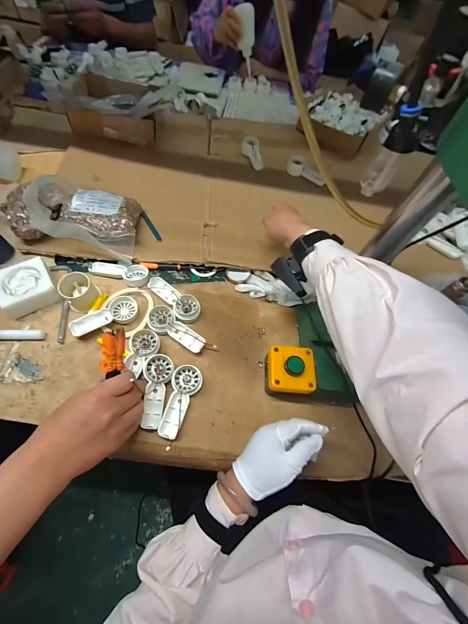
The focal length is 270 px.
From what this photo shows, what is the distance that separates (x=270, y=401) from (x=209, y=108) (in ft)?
2.85

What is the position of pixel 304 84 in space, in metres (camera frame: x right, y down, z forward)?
(0.283, -0.926, 1.132)

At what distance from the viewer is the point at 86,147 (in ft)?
2.22

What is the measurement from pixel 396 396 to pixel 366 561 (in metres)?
0.14

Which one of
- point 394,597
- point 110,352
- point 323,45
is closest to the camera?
point 394,597

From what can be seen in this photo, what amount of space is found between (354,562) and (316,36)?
57.86 inches

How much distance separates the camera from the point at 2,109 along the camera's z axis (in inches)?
27.75

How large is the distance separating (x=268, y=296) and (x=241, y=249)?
123 millimetres

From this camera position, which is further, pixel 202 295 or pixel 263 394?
pixel 202 295

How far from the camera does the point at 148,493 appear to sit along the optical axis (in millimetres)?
912

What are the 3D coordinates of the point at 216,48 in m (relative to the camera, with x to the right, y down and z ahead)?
(-0.066, -0.948, 0.989)

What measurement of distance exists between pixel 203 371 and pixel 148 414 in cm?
10.7

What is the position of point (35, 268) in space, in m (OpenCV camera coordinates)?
(-0.348, -0.074, 0.452)

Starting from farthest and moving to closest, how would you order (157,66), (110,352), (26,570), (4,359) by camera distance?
(157,66) → (26,570) → (4,359) → (110,352)

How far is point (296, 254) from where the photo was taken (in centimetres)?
40.7

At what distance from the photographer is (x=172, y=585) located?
29.7 centimetres

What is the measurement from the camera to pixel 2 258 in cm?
48.6

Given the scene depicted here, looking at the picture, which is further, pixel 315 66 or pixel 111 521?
pixel 315 66

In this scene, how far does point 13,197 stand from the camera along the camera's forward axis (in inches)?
18.43

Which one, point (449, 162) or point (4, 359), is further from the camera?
point (4, 359)

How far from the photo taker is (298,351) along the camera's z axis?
16.66 inches

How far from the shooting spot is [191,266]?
0.55 meters

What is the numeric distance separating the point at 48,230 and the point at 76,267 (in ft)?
0.28
